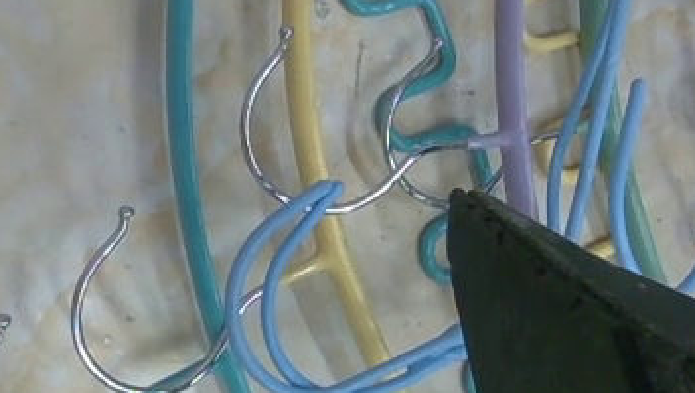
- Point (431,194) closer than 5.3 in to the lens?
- no
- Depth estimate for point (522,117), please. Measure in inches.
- 11.0 in.
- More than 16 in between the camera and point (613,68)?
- no
